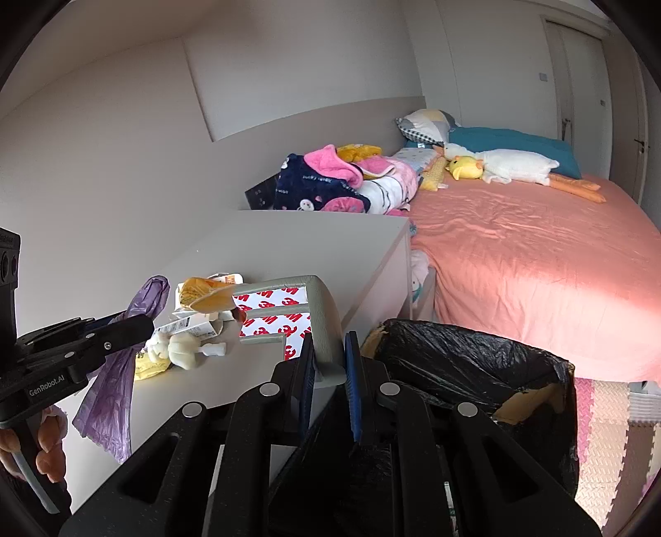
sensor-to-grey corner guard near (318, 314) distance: 123 millimetres
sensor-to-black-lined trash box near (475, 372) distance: 318 millimetres
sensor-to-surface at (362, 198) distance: 664 millimetres
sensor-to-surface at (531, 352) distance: 254 millimetres
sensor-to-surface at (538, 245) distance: 686 millimetres
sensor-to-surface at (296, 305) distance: 141 millimetres
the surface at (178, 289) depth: 363 millimetres
